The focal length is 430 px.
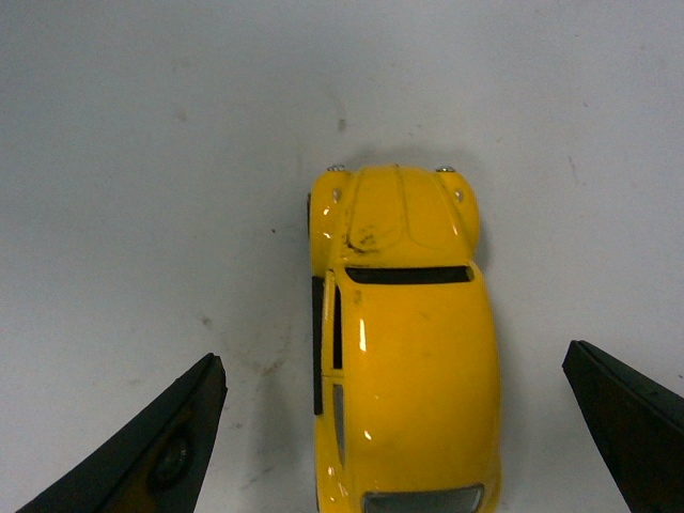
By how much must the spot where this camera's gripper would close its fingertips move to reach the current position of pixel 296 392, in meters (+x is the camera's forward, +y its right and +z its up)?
(0.022, -0.021, -0.015)

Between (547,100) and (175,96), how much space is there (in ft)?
0.439

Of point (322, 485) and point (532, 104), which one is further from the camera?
point (532, 104)

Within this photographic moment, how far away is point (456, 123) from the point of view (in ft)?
0.496

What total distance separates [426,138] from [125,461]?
128 mm

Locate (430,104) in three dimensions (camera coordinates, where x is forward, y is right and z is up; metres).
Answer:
(0.152, 0.032, 0.057)

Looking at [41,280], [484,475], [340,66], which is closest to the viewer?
[484,475]

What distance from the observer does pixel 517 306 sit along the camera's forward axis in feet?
0.447

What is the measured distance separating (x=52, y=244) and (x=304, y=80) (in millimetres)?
97

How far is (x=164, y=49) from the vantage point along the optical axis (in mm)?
147

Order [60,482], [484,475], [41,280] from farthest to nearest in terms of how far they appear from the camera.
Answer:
[41,280]
[484,475]
[60,482]

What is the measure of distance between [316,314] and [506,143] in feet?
0.306

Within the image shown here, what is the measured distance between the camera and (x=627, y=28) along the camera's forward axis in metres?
0.171

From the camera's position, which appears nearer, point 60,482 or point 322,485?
point 60,482

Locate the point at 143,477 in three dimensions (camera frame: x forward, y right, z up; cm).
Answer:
(6.6, -3.1, -3.4)

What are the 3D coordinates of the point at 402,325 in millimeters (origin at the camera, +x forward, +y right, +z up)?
(90, 13, -14)

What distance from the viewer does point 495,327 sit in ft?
0.439

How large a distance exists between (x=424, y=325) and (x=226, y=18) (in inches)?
5.23

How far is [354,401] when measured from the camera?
0.285 feet

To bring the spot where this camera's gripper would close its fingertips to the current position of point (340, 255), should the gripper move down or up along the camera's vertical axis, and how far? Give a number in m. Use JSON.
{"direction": "up", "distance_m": 0.024}

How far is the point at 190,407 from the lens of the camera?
3.13 inches

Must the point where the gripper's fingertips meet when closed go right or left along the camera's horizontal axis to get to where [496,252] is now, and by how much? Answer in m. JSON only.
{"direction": "right", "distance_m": 0.043}

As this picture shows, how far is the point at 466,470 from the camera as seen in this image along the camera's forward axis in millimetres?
86

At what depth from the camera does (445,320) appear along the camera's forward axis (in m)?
0.092

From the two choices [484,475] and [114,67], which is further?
[114,67]

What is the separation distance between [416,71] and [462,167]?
41 millimetres

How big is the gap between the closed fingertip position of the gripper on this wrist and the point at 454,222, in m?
0.038
